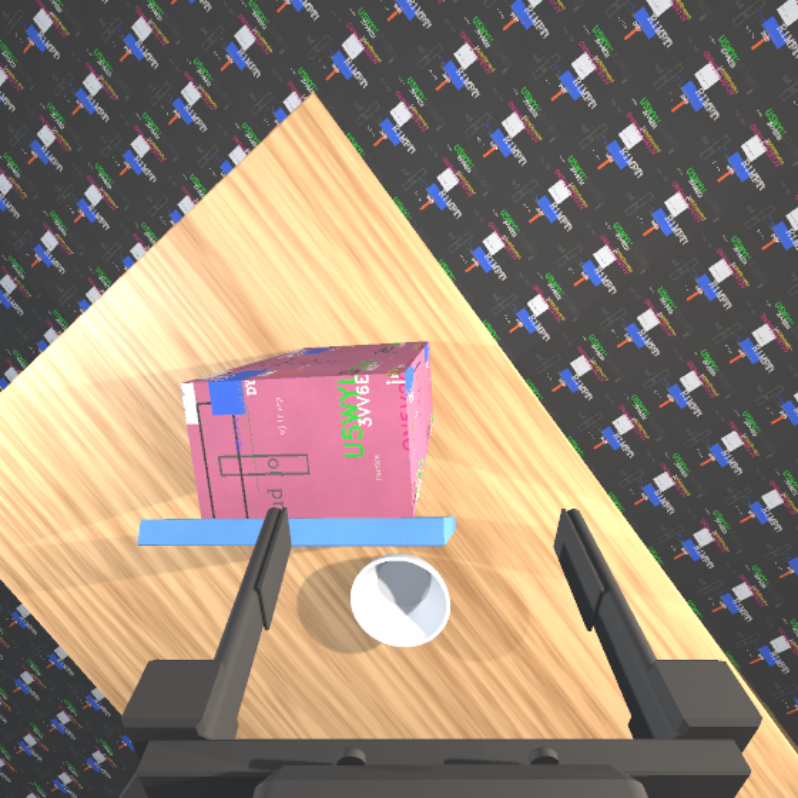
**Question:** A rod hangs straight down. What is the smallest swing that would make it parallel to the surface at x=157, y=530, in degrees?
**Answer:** 65°

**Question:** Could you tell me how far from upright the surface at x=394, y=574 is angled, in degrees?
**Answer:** 90°

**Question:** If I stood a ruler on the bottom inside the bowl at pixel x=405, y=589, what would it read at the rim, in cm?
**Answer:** 3.1 centimeters

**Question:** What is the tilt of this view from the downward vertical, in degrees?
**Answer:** 13°

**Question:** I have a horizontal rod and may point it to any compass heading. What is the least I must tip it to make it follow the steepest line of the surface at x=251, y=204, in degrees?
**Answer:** 0°

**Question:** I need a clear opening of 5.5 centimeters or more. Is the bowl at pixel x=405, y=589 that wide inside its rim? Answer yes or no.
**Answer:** yes

